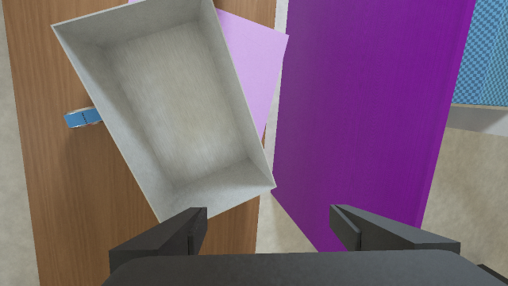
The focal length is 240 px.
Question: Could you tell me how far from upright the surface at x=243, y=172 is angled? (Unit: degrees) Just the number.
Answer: 0

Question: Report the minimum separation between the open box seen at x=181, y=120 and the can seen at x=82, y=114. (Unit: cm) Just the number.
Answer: 3

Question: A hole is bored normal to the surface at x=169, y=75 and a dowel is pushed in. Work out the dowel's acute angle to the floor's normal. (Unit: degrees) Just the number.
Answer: 0

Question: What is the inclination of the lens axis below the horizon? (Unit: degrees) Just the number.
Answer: 70

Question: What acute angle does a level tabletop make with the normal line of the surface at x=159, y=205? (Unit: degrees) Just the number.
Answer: 0

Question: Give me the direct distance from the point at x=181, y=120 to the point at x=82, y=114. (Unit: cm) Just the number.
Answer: 20

